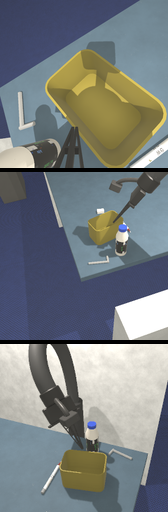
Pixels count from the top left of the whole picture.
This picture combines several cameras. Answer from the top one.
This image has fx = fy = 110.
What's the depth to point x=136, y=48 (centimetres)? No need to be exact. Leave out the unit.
24

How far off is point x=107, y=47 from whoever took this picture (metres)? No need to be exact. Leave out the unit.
0.26

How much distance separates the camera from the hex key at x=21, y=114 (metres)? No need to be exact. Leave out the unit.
0.23

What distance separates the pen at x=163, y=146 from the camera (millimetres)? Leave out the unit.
165

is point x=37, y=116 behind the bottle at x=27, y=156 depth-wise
yep

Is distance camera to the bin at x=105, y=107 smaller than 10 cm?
nope

